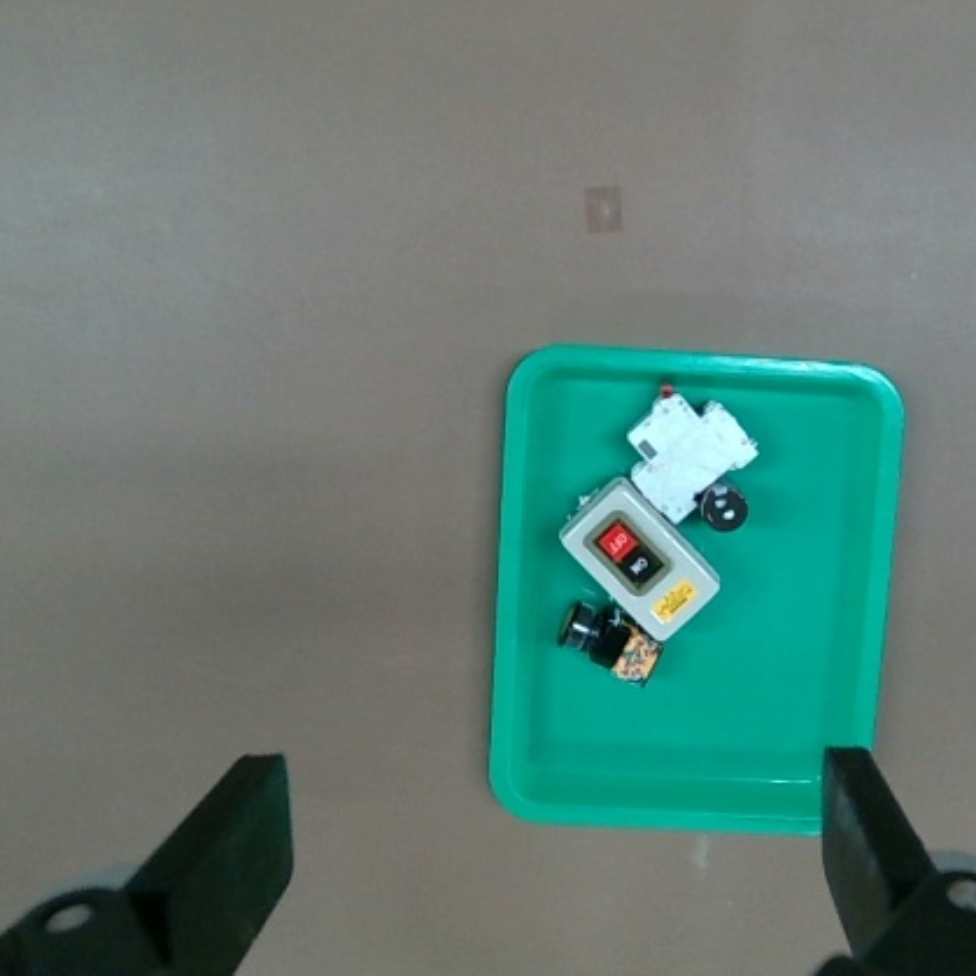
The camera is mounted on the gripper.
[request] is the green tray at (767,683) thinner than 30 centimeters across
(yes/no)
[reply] Yes
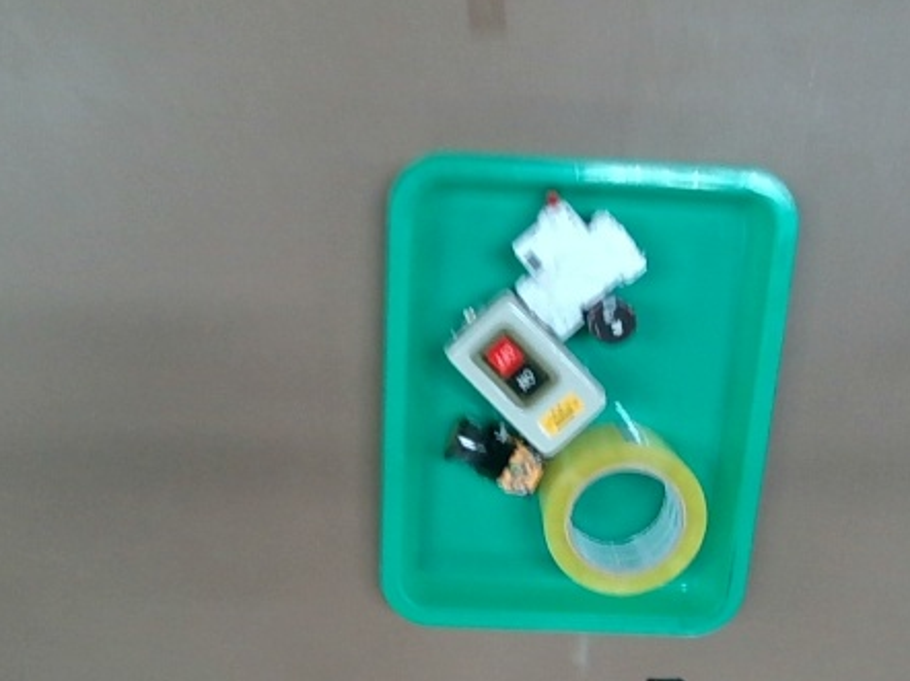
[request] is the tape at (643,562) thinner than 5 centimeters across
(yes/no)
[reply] No
